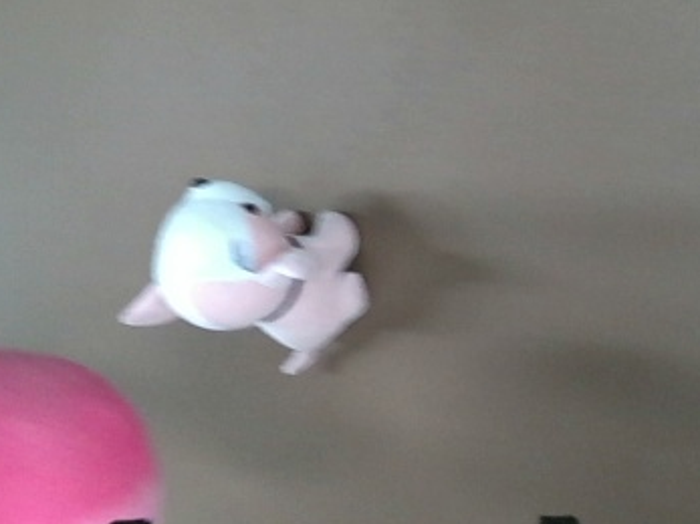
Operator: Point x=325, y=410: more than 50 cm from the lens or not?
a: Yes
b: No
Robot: a
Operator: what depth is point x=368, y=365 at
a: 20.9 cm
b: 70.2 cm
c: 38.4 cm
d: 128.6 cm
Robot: b
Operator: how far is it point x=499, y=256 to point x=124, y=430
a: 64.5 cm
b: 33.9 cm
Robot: b
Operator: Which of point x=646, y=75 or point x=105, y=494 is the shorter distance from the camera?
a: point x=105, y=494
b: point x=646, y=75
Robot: a
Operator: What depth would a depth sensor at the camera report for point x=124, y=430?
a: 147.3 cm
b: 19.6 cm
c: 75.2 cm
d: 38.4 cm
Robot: d
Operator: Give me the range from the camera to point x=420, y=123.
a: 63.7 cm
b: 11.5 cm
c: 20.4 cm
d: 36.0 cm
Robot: a
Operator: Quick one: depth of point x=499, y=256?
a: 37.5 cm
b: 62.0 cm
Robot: b
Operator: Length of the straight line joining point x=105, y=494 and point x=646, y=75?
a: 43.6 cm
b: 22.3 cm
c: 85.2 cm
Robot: a
